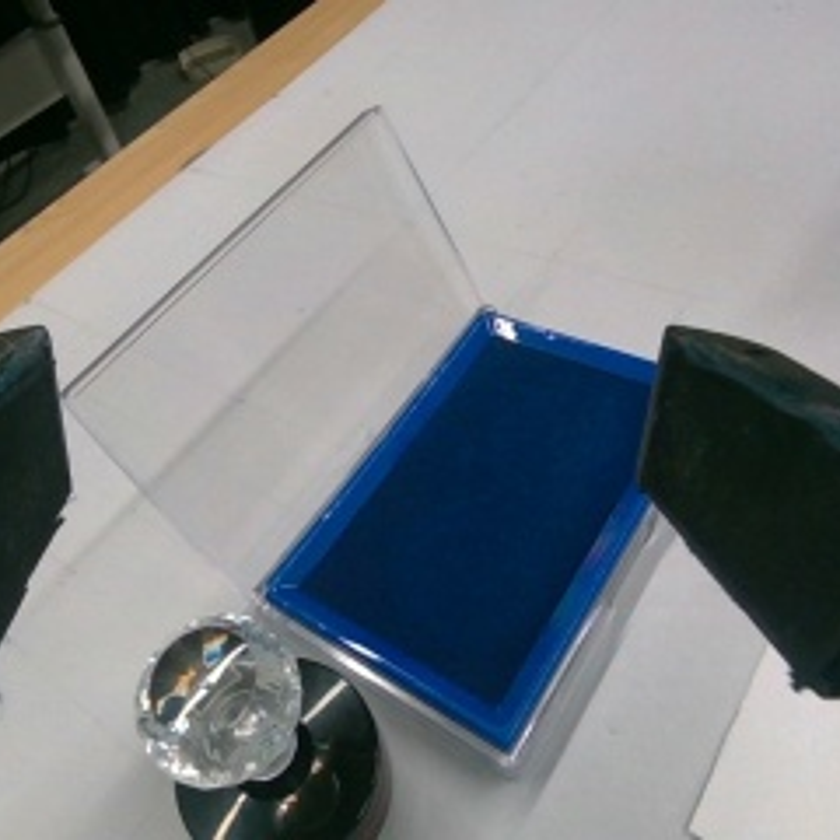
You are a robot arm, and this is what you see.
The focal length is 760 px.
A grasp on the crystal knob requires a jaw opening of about 3.3 centimetres.
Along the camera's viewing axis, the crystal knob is 15.2 centimetres out.
